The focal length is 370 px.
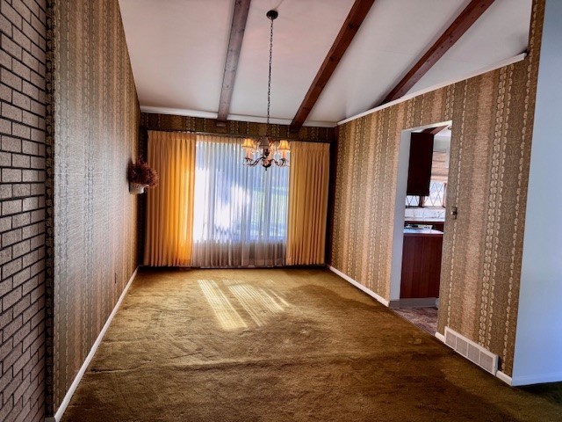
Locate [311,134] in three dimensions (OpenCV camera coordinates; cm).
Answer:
(50, -127, 618)

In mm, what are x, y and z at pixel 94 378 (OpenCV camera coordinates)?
(-1294, 1160, 2584)

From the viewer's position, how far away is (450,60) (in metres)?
4.14

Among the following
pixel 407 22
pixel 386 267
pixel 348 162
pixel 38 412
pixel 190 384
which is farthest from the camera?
pixel 348 162

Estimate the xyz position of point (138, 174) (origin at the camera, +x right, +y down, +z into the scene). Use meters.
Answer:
(-1.67, -0.43, 4.37)

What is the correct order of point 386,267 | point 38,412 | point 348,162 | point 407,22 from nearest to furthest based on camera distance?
point 38,412 → point 407,22 → point 386,267 → point 348,162

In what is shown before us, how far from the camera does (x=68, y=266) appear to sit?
7.25 feet

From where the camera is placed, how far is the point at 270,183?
6.00 metres

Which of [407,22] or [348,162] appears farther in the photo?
[348,162]

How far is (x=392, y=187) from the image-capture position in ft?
14.5

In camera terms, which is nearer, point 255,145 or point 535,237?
point 535,237

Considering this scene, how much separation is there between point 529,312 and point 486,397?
2.28ft

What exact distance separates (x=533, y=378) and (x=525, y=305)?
0.57 metres

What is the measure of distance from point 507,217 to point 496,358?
1.08 metres

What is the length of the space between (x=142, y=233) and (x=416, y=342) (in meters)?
4.12

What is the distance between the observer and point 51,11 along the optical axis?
185cm

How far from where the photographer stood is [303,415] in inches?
89.4

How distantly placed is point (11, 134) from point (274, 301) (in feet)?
11.0

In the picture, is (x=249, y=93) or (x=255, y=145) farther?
(x=249, y=93)

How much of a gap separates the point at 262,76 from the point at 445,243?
2898mm

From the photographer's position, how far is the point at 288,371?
2785 mm

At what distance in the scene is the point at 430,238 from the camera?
4.51 m

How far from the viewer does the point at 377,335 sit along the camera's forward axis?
3.53 metres
